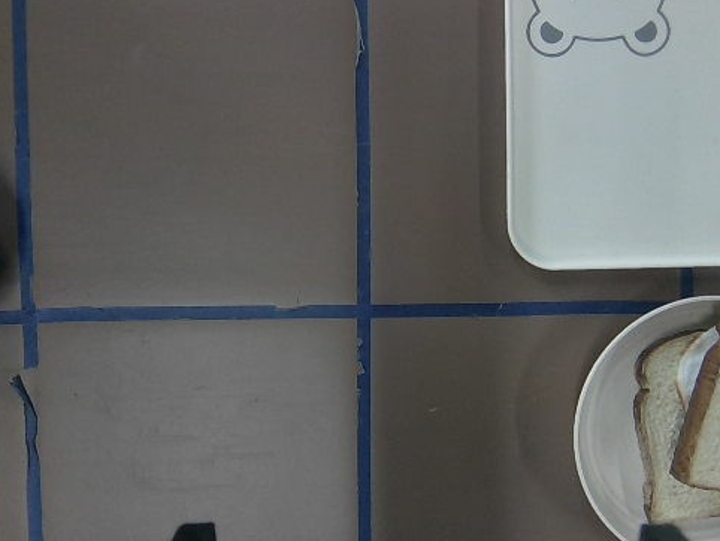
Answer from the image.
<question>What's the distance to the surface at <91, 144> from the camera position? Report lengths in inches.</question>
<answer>19.5 inches</answer>
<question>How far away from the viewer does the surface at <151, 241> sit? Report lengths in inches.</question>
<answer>19.6 inches</answer>
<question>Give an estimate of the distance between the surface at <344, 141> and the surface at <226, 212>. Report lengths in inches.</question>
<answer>3.9 inches</answer>
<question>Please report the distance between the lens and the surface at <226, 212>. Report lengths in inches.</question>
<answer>19.6 inches</answer>
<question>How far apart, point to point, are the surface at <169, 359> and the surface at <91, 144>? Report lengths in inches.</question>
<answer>6.4 inches</answer>
